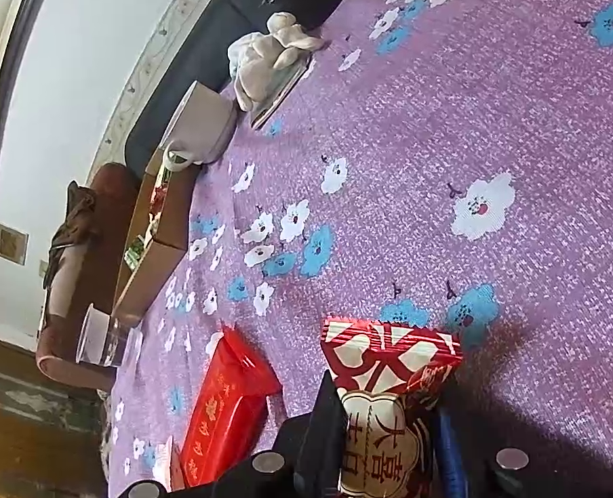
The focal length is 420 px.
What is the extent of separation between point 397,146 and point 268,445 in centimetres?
14.7

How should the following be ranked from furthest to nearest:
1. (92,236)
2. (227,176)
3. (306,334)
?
(92,236)
(227,176)
(306,334)

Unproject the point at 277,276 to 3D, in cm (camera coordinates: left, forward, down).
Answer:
(1.6, 21.9, 1.4)

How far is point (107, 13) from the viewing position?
1.321 metres

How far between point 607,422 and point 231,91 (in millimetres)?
484

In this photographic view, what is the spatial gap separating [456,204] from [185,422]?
0.238 m

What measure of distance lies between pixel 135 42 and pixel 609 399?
1.787 metres

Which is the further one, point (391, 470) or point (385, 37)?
point (385, 37)

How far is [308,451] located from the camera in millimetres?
78

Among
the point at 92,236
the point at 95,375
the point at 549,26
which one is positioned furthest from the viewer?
the point at 92,236

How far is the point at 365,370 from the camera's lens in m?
0.098

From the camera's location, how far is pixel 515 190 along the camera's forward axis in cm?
11.7

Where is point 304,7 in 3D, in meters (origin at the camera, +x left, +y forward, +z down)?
(0.011, 0.339, -0.222)

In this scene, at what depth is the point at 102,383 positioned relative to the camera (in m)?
1.302

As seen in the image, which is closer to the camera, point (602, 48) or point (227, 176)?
point (602, 48)

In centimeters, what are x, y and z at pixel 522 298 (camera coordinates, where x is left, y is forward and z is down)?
(-5.9, 10.3, 1.3)

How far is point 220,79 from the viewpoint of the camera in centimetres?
133.5

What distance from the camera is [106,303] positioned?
54.59 inches

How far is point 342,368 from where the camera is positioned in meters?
0.101

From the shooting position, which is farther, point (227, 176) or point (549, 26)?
point (227, 176)

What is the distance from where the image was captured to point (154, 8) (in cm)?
134.2

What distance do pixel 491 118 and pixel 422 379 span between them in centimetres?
9.9

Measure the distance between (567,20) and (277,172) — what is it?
0.633ft
